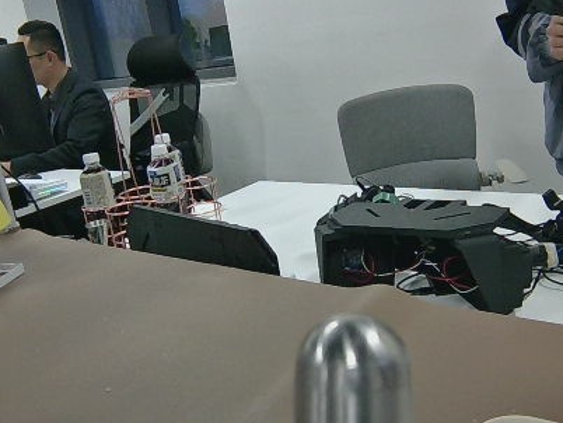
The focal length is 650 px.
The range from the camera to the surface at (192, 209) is 1.47 m.
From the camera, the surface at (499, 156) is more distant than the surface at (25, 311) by 1.73 m.
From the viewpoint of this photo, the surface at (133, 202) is 1.28 m away.
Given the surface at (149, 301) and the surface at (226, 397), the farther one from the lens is the surface at (149, 301).
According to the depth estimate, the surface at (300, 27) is 2.96 m from the camera.
